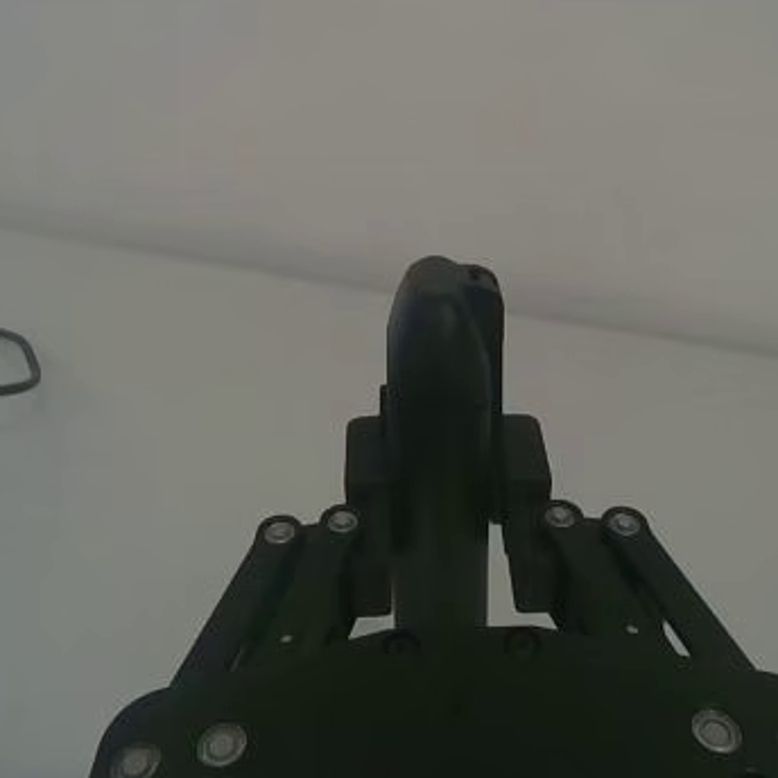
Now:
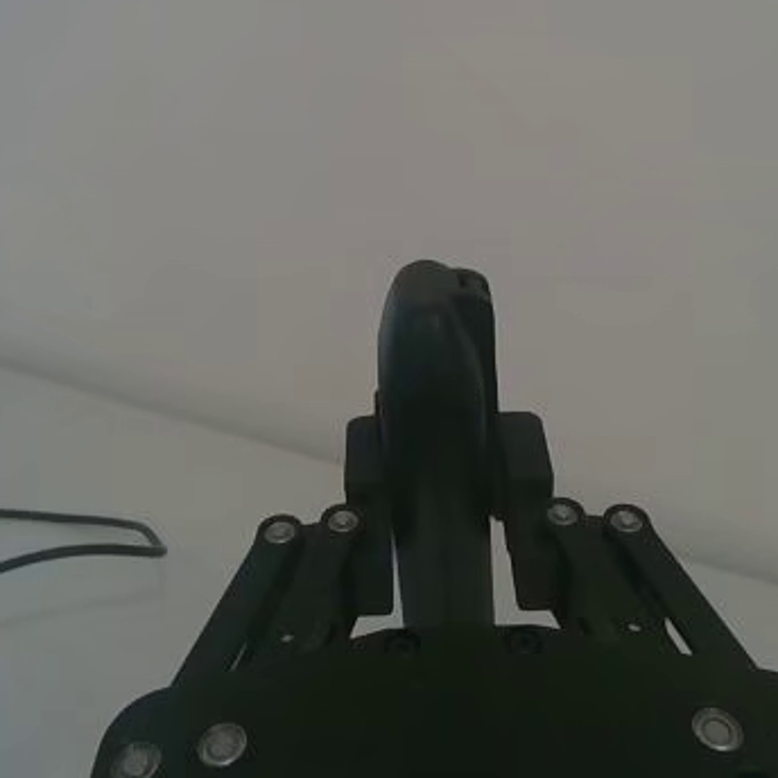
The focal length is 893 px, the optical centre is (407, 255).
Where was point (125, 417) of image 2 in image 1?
[3, 240]
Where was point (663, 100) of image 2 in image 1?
out of view
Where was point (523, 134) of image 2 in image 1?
out of view
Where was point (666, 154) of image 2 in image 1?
out of view
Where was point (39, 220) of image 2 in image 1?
out of view
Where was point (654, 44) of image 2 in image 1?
out of view
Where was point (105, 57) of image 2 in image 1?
out of view
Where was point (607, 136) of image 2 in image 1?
out of view
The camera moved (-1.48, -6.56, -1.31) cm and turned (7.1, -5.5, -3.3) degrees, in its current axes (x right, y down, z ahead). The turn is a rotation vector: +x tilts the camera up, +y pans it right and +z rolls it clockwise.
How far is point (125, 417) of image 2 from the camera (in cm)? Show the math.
Match in image 1: (3, 240)
Lens distortion: small
Without the rotation = (3, 240) rotated by (-7.1, 5.5, 3.3) degrees = (99, 329)
Parallax in y = 329 - 417 = -88 px
Pixels from centre = 329 - 255 = 74 px
Depth = (focal length × move down - pixels from centre × move ahead) / parallax = (893 × (-6.56) - 74 × (-1.31)) / (-88) = (-5858.08 - (-96.94)) / (-88) = -5761.14 / (-88) = 65.5 cm
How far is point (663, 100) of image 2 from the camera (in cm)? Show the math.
Match in image 1: out of view, so can't triangulate
Depth ≈ 46.9 cm
